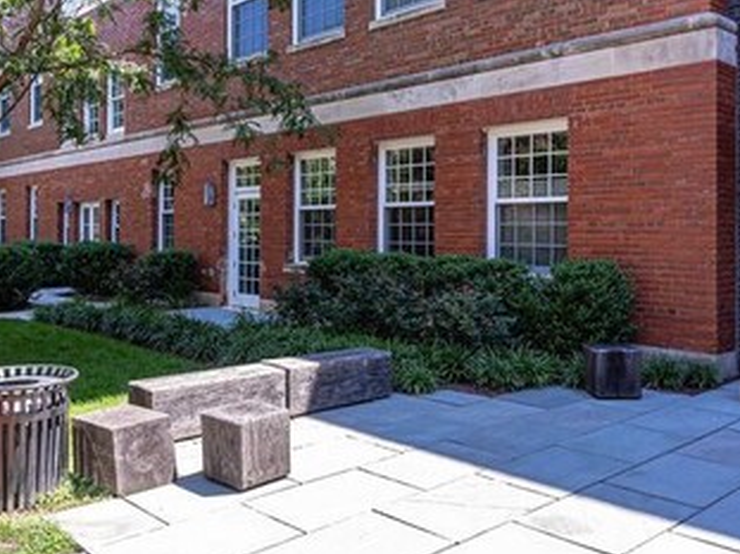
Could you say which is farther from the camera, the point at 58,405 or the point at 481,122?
the point at 481,122

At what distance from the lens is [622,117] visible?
9.34 meters

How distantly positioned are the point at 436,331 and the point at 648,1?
14.9 ft

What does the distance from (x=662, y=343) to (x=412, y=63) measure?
546cm

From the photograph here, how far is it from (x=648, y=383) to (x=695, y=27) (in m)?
3.88

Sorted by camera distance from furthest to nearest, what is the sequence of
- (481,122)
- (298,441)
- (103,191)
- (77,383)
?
(103,191), (481,122), (77,383), (298,441)

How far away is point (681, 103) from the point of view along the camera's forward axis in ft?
28.9

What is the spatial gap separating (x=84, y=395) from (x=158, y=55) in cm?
379

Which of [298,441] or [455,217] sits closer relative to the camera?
[298,441]

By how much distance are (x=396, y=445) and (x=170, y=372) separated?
4.19 meters

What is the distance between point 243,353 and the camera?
32.4 ft

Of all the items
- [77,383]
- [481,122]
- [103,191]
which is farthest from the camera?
[103,191]

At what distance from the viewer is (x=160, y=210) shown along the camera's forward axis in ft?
59.2

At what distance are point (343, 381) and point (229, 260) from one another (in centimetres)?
860

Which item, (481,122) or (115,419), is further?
(481,122)

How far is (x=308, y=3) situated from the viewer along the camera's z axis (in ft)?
45.8

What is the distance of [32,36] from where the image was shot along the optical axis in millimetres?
7690

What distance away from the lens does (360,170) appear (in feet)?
41.8

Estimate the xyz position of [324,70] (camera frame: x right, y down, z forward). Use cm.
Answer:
(-78, -352, 1336)

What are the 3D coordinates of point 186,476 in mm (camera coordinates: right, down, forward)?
(-1326, 1434, 5743)

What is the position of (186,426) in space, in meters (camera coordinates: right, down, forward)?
(-1.53, 1.24, 6.61)

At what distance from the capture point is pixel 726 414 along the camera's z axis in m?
7.49

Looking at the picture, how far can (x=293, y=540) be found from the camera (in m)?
4.56
